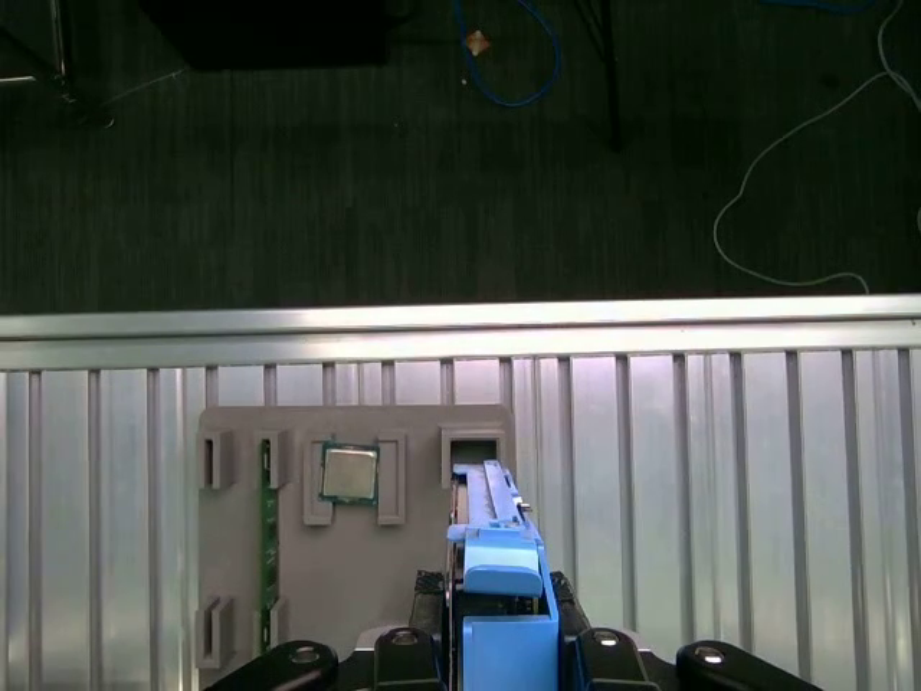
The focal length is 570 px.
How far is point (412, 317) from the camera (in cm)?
38.3
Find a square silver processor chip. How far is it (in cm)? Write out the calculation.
Location: (350, 467)
Edge pixels: (348, 501), (351, 445)
Apparent size = sqrt((351 - 348)^2 + (501 - 445)^2) = 56 px
Real size: about 3.6 cm
Depth = focal length * real size / apparent size = 570 * 3.6 / 56 = 36.6 cm
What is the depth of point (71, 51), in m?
1.185
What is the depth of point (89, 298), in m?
1.183
